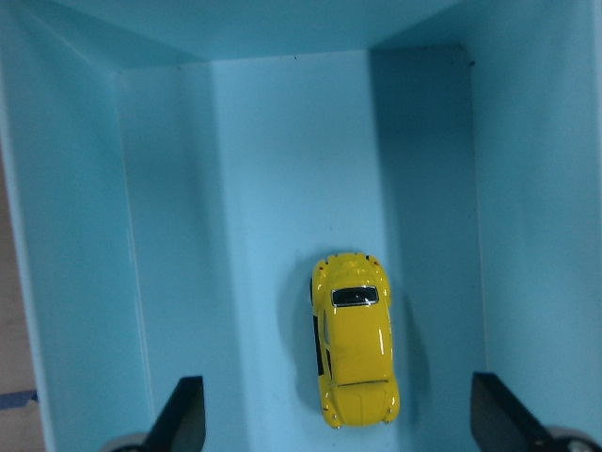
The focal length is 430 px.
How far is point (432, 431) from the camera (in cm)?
28.3
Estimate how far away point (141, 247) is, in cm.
26.8
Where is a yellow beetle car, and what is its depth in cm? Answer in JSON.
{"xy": [350, 296], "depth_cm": 23.6}
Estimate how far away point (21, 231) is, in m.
0.171
